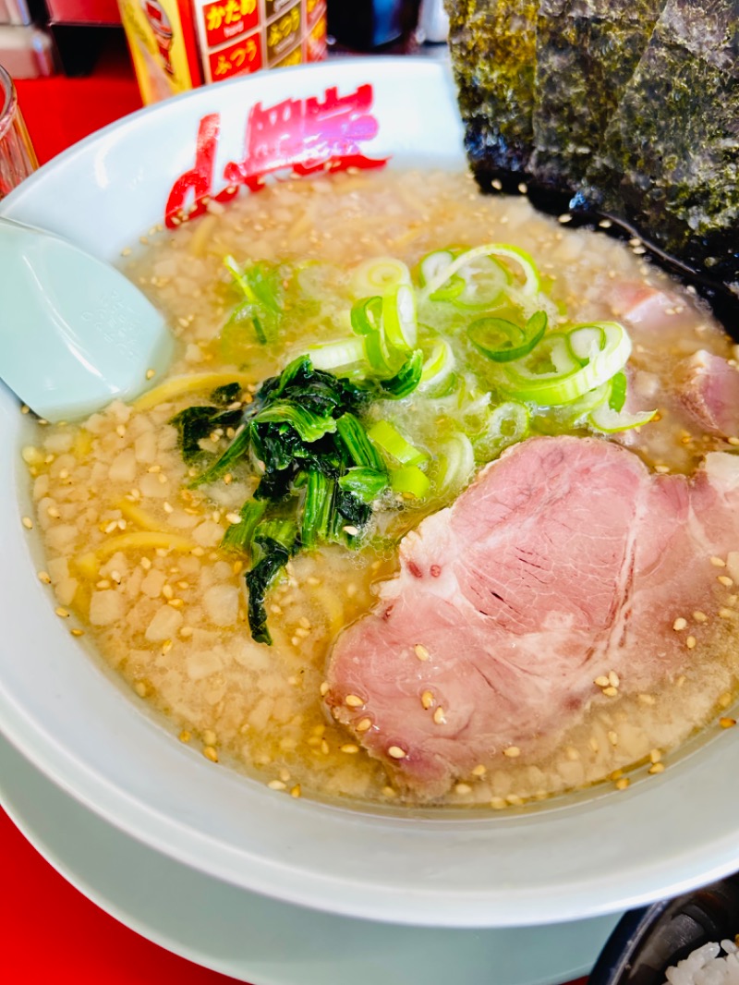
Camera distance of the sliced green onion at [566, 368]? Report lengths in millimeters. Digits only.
245
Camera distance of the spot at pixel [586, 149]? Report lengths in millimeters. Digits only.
279
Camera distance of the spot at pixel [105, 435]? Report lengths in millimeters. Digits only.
237
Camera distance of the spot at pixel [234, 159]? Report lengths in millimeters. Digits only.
281
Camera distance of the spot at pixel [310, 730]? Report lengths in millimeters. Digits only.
206
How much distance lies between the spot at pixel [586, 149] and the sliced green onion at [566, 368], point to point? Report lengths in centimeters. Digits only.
7.1
